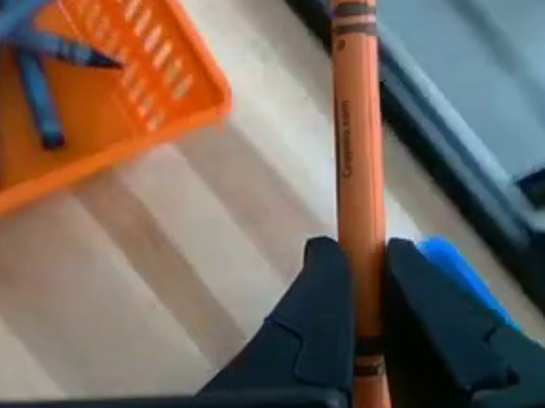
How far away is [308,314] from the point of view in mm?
77

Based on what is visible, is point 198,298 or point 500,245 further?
point 500,245

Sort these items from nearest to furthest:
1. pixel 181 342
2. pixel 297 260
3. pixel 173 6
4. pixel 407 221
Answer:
pixel 173 6
pixel 181 342
pixel 297 260
pixel 407 221

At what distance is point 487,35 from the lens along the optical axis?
5.858 feet

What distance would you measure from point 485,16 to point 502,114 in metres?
0.342

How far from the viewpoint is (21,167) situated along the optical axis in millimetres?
226

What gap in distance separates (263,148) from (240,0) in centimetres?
7.7

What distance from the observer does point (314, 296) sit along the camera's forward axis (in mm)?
82

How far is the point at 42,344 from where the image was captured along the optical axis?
215mm

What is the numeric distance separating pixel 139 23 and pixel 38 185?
0.081 metres

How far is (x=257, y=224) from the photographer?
0.858 ft

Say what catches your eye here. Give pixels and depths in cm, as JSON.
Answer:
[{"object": "orange basket", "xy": [111, 109], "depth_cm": 24.5}]

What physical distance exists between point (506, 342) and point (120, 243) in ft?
0.610

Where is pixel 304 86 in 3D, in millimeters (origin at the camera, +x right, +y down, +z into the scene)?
(16, -57, 296)

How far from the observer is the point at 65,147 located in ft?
0.768

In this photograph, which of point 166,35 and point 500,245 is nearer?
point 166,35

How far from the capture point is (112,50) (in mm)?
241

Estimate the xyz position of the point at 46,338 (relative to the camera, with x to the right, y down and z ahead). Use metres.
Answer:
(-0.075, 0.045, 0.215)
